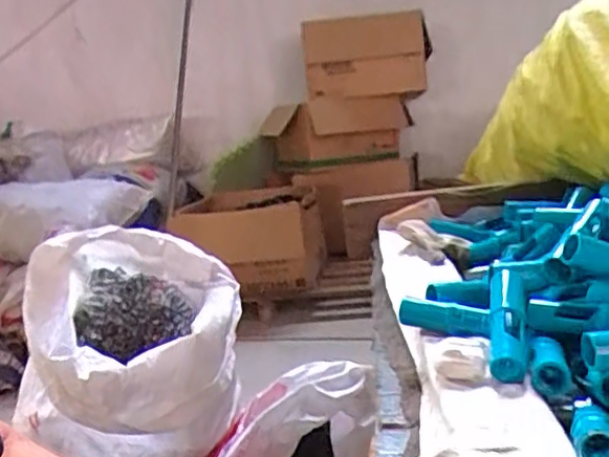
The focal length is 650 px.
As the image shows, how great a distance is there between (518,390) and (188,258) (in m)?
0.785

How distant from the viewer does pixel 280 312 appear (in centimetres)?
272.0

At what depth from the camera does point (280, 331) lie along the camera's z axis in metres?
2.651

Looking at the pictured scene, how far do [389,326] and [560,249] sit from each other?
9.34 inches

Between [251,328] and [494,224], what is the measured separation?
197.6 centimetres

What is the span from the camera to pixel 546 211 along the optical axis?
0.758 meters

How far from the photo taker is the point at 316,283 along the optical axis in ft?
8.860

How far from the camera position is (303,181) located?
9.546ft

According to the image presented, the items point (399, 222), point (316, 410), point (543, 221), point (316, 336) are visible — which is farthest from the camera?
point (316, 336)

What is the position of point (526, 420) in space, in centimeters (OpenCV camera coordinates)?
(16.6, 14.3, 48.5)

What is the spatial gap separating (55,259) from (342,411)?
54.8 centimetres

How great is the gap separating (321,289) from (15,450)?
91.66 inches

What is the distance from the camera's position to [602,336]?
50.9 cm

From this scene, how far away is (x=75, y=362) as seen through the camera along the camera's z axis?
846 mm

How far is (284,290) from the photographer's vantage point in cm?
268.8

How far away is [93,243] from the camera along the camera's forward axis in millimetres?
1089

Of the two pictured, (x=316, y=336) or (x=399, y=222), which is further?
(x=316, y=336)

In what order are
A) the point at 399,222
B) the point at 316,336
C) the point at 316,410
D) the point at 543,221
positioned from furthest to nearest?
the point at 316,336 → the point at 316,410 → the point at 399,222 → the point at 543,221

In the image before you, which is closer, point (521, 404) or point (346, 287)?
point (521, 404)

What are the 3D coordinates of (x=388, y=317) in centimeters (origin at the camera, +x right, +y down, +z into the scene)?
(10.7, 11.3, 83.1)

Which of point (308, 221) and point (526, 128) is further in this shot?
point (308, 221)

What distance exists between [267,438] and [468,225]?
469 mm

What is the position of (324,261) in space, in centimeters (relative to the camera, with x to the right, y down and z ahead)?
(8.4, 14.0, 275.7)
